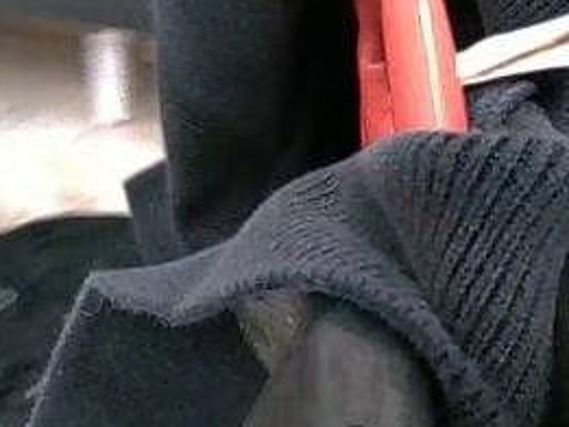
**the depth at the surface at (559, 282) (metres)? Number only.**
0.066

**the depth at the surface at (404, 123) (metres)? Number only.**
0.087

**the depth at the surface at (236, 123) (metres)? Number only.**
0.128

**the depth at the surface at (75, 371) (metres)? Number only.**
0.117

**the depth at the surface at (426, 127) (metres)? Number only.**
0.085

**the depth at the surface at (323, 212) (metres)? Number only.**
0.078

